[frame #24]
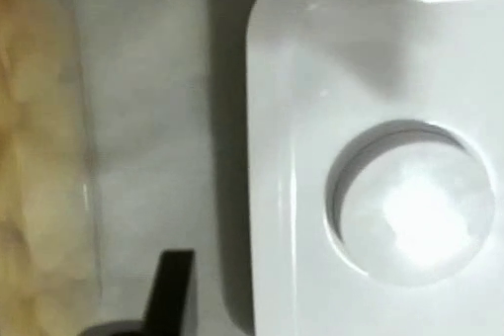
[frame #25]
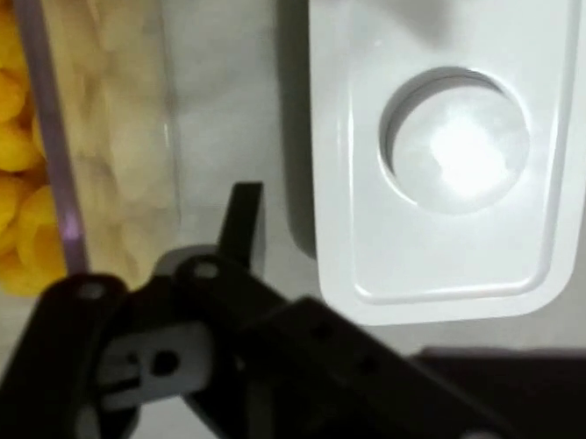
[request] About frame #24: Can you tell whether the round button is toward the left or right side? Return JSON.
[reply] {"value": "right"}
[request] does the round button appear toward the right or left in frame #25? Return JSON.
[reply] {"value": "right"}
